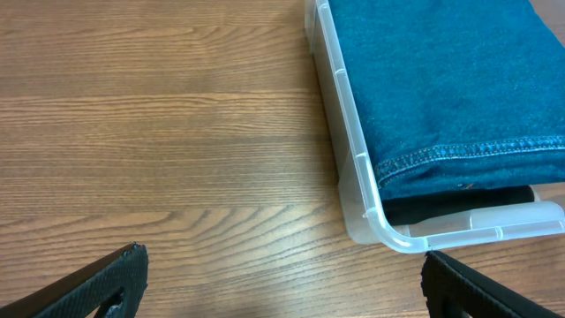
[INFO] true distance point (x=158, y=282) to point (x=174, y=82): 25.6 cm
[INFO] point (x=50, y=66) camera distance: 39.7 cm
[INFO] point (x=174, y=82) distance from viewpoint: 39.6 cm
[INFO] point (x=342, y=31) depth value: 29.7 cm
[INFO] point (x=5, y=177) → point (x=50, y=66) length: 16.3 cm
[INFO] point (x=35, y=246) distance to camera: 30.7 cm
